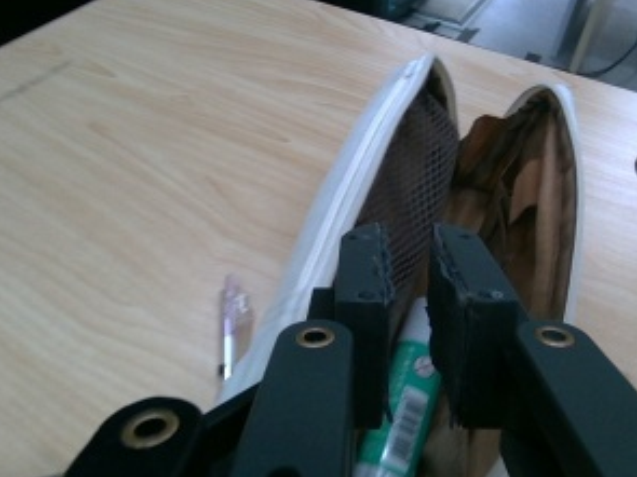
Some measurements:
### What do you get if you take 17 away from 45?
Taking 17 away from 45 leaves 28.

### In three-dimensional space, how far apart are the green-and-white tube at (x=402, y=402) and the white pouch at (x=344, y=208) in millimeters?
92 mm

### Which is the closer of the two, the white pouch at (x=344, y=208) or the green-and-white tube at (x=402, y=402)?
Pretty sure it's the white pouch.

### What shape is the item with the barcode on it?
It is roughly cylindrical, like a stick or tube.

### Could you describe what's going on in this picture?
A black two-fingered gripper reaches over an open, zippered pouch lying on a light wood-grain tabletop. A green and white tube-like item sits in the pouch between the fingers, and a pen lies on the table to the left. Part of the floor shows beyond the table's edge.

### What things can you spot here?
Gripper, open pouch, green and white item, pen, table

